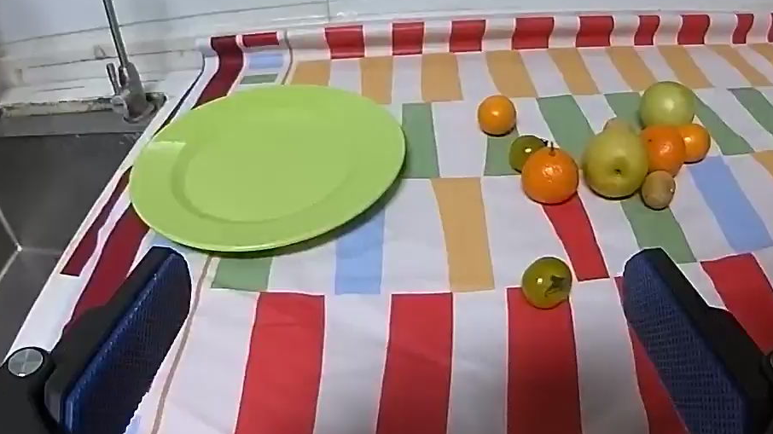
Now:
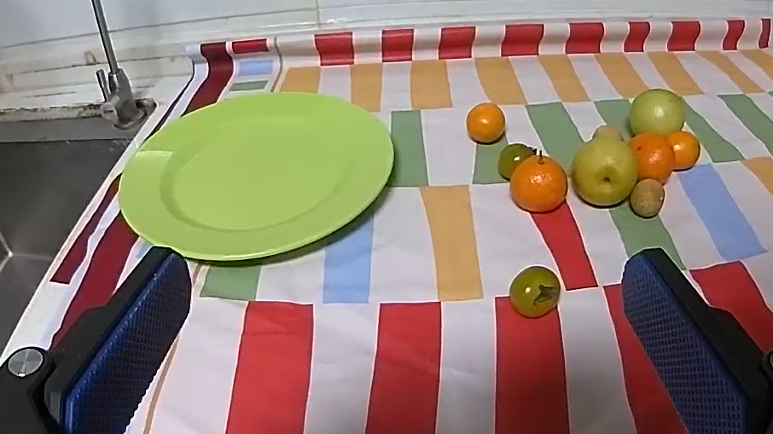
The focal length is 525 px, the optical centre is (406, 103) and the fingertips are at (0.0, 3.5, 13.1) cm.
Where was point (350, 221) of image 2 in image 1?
[360, 213]
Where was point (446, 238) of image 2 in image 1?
[457, 229]
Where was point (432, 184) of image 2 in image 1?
[444, 176]
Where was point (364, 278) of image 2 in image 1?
[376, 269]
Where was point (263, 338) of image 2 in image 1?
[274, 329]
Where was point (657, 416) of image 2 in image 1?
[665, 409]
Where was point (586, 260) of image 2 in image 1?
[598, 251]
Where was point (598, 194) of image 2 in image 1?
[609, 186]
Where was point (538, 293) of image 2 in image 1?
[550, 284]
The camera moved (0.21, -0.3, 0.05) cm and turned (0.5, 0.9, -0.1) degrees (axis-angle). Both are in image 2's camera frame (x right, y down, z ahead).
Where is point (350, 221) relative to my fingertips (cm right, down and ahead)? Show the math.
Same point in image 1: (360, 213)
Lens distortion: small
With the camera's turn undone = (360, 213) rotated by (-0.5, -0.9, 0.1) degrees = (351, 218)
Parallax in y = 218 - 221 = -3 px, too small to triangulate
Depth ≈ 33.6 cm
Right of the camera ≈ -3.7 cm
Down from the camera ≈ 7.7 cm
Offset = (right, down, depth) - fingertips = (-3.7, 7.7, 33.6) - (0.0, 3.5, 13.1) = (-3.7, 4.2, 20.5) cm
If I closed now, would that point be between the fingertips? no
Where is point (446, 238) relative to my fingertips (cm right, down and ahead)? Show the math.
Same point in image 1: (457, 229)
Lens distortion: small
With the camera's turn undone = (457, 229) rotated by (-0.5, -0.9, 0.1) degrees = (449, 234)
Parallax in y = 234 - 238 = -4 px, too small to triangulate
Depth ≈ 34.4 cm
Right of the camera ≈ 2.7 cm
Down from the camera ≈ 9.1 cm
Offset = (right, down, depth) - fingertips = (2.7, 9.1, 34.4) - (0.0, 3.5, 13.1) = (2.7, 5.6, 21.3) cm
If I closed now, would that point be between the fingertips? no
